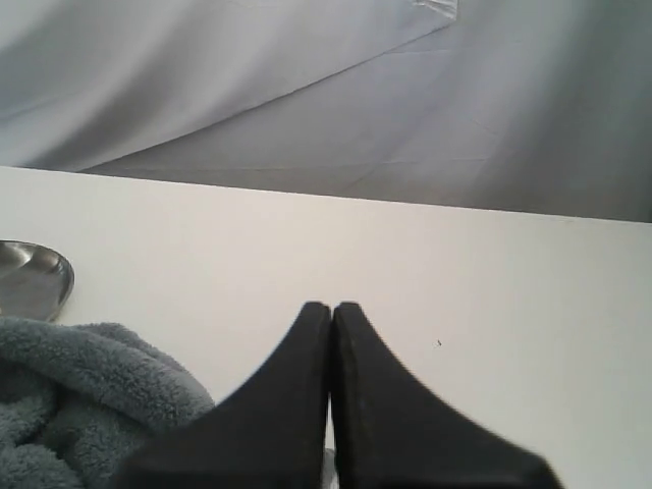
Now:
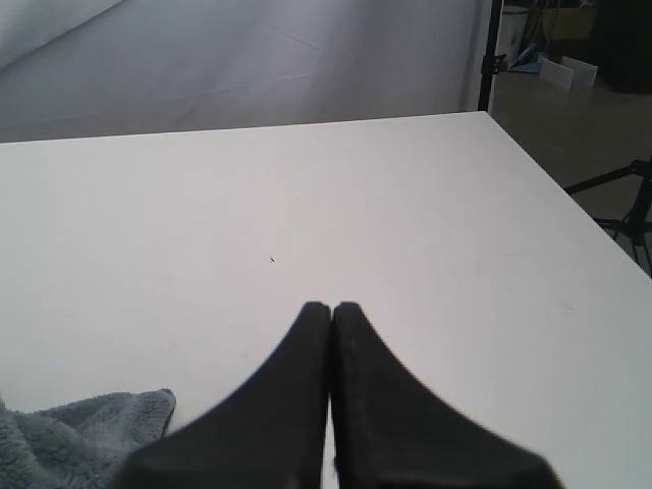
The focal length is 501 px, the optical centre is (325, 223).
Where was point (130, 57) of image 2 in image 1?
[322, 124]
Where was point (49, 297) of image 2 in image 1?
[237, 332]
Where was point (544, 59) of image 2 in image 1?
out of view
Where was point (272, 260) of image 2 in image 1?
[439, 343]
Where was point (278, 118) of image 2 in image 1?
[445, 196]
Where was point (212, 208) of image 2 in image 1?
[384, 278]
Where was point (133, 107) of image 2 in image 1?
[314, 168]
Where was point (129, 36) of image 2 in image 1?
[325, 106]
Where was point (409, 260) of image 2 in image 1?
[590, 379]
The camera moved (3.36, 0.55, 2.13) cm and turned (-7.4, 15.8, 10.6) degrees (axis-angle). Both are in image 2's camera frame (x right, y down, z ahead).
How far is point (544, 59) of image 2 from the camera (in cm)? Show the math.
Same point in image 1: out of view, so can't triangulate
Depth ≈ 310.8 cm
